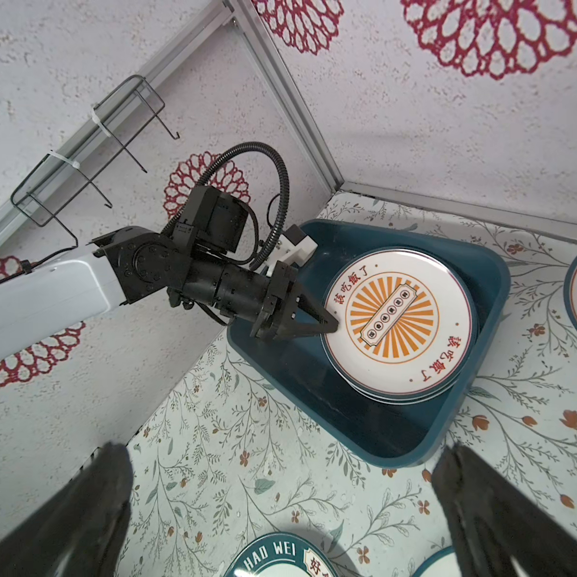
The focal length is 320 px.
(1) In a selfie-style mirrored version of this photo, is the thin-ringed plate @ (398, 299) on the left side?
Solution: yes
(2) Measuring sideways from the thin-ringed plate @ (398, 299), which edge of the frame, left or right, could a ruler reach only in the longest distance?
Solution: left
(3) Sliding the teal plastic bin @ (392, 435) straight sideways out of the frame, which way is the shorter trip, left or right?
Solution: right
